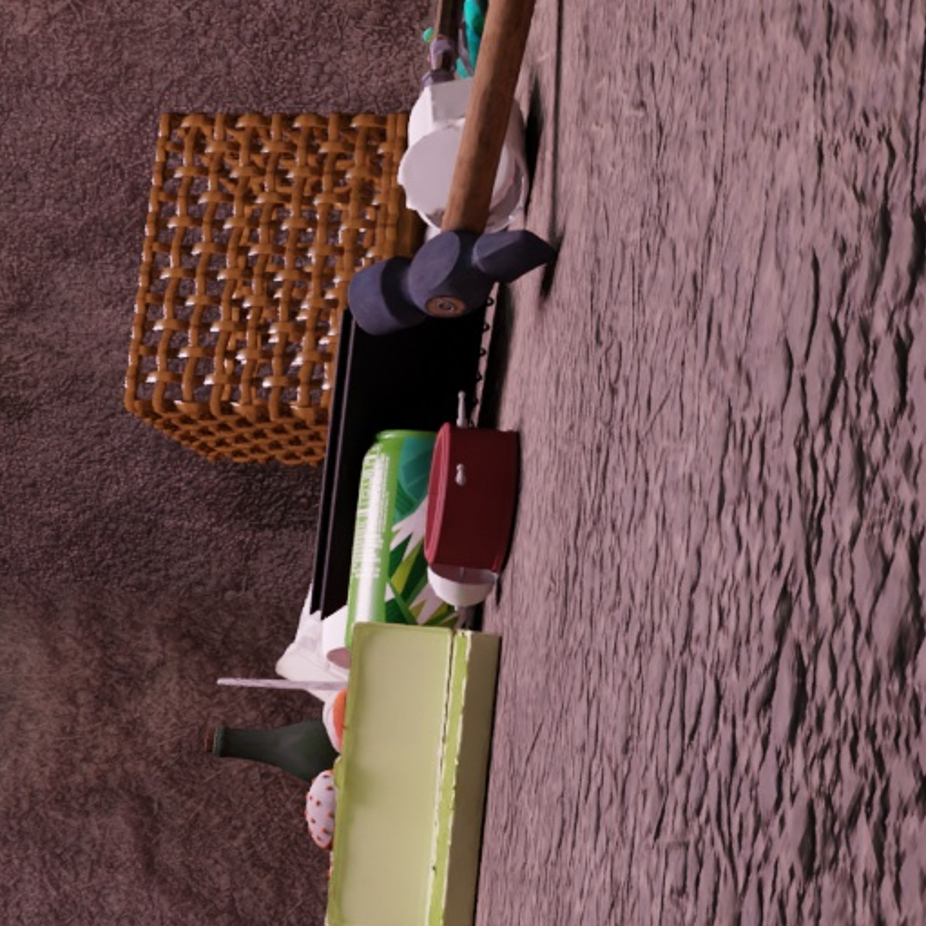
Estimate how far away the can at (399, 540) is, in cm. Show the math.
Edges: (402, 429), (399, 624)
True size ≈ 12.7 cm
Size in pixels = √((402 - 399)² + (624 - 429)²) = 195 px
Focal length ≈ 1660 px
Distance from the camera = focal length · true size / size in pixels = 1660 · 12.7 / 195 = 108.1 cm
